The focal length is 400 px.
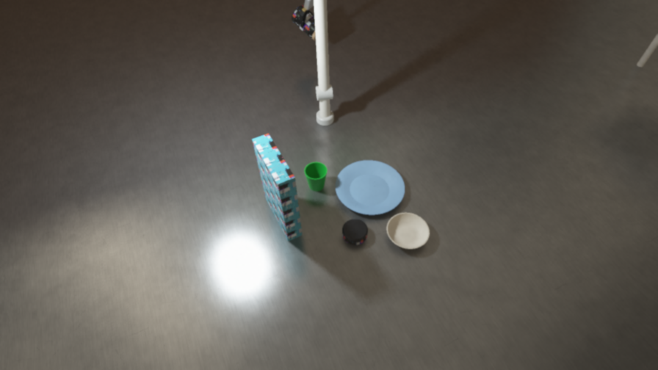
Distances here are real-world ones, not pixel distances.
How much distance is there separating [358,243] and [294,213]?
0.776 feet

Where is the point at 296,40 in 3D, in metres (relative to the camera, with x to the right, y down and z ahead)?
(-0.169, -0.748, 2.085)

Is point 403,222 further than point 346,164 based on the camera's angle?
No

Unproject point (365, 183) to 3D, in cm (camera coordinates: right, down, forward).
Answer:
(13.4, -0.4, 148.5)

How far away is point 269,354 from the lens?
1118mm

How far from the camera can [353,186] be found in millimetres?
1477

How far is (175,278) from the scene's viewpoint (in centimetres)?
126.5

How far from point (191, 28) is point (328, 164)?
1237mm

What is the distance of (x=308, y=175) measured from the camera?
4.816 feet

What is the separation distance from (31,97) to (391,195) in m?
1.679

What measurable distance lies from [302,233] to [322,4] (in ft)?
2.510

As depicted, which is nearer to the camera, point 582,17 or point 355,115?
point 355,115

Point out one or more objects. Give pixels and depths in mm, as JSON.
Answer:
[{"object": "can", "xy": [355, 232], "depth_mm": 1320}, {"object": "plate", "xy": [369, 187], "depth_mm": 1474}, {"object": "box", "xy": [278, 186], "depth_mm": 1110}, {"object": "bowl", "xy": [407, 230], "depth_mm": 1357}]

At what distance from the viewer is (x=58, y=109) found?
177.6cm

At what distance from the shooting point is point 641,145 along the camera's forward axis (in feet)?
5.221

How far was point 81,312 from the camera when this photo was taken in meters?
1.201

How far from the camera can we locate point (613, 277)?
4.094 feet
